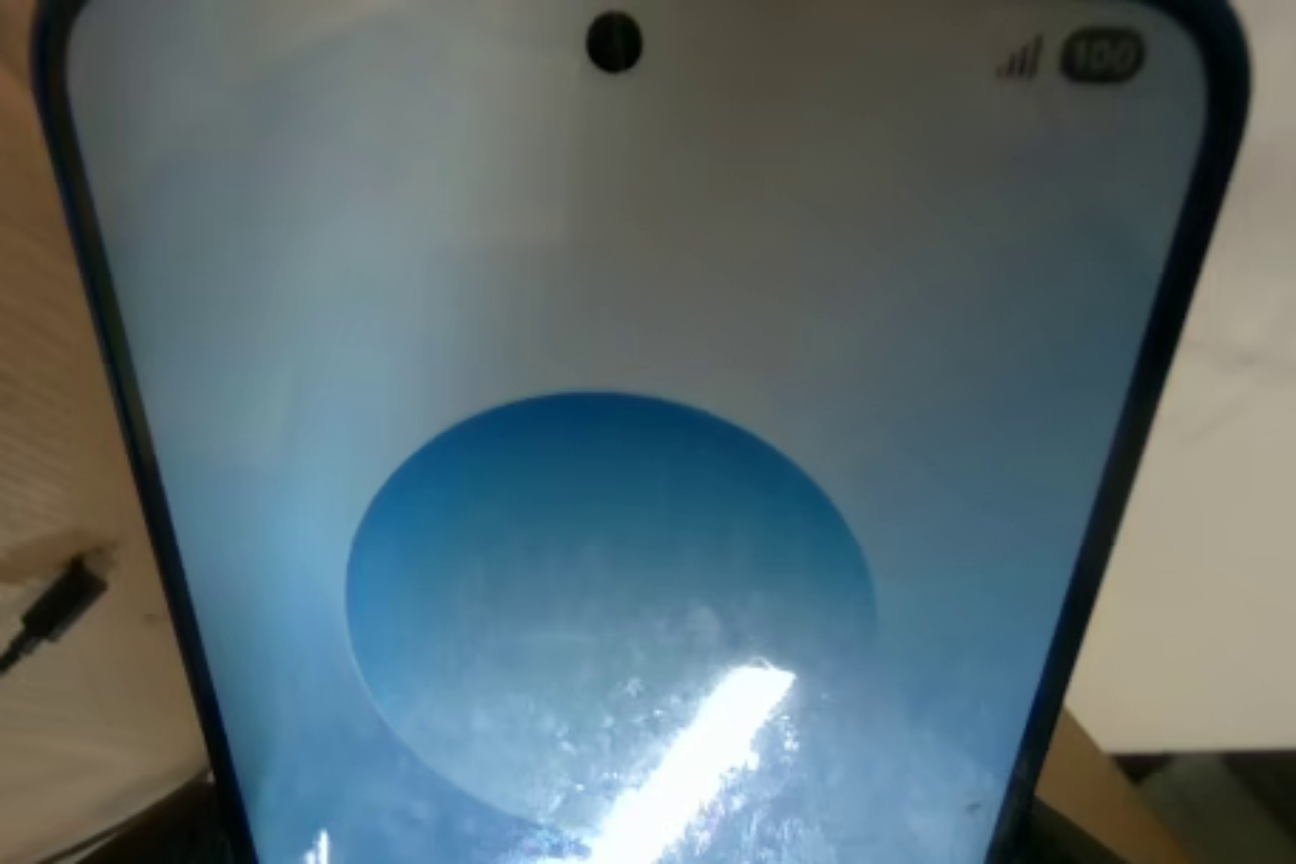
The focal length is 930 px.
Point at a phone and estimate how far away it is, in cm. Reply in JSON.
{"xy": [638, 311], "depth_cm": 6.6}
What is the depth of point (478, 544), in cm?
7.4
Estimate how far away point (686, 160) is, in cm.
6.2
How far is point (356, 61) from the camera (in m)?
0.06
